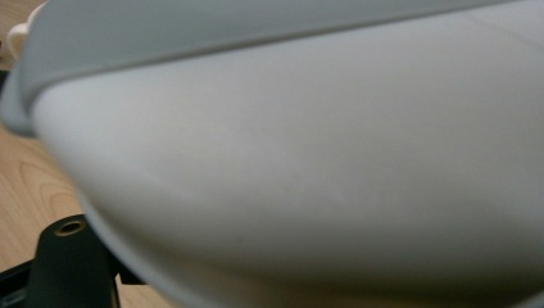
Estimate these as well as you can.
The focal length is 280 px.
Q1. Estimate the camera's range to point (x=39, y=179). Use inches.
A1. 7.7 in

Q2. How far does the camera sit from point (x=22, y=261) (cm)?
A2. 16.0 cm

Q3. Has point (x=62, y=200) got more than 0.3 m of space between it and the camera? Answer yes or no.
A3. no

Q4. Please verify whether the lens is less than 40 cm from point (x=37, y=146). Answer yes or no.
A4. yes

